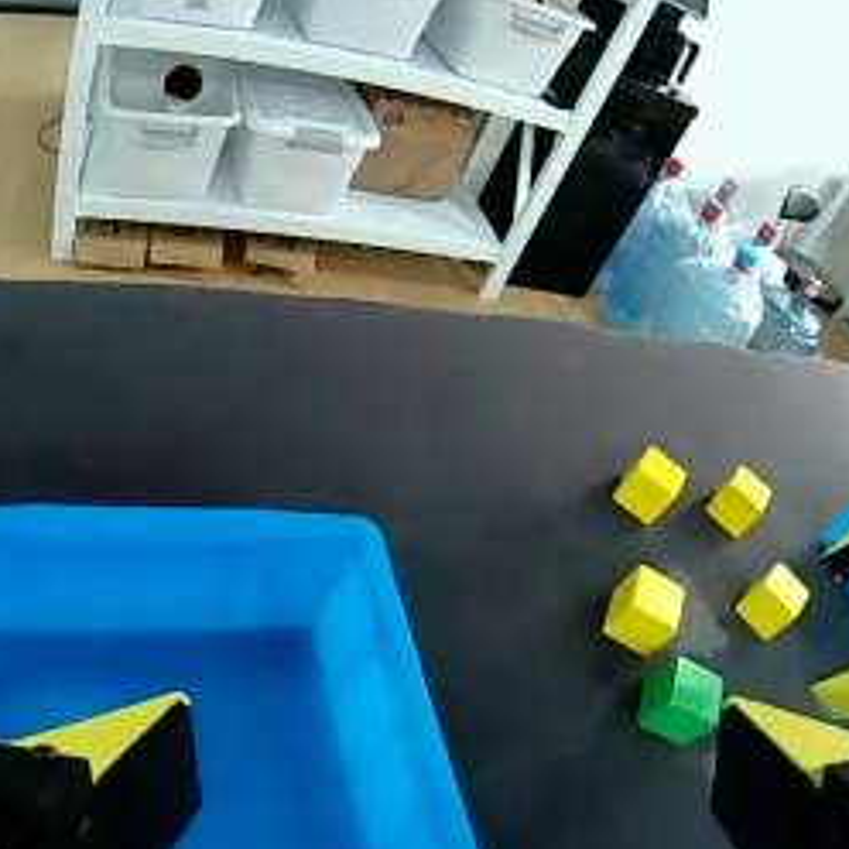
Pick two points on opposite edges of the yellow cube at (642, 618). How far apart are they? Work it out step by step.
Physical span ≈ 4.3 cm
Endpoints: (628, 648), (664, 575)
Span in pixels = √((664 − 628)² + (648 − 575)²) = 81 px
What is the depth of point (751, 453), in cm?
54.5
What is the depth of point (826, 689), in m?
0.25
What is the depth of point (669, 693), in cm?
32.0
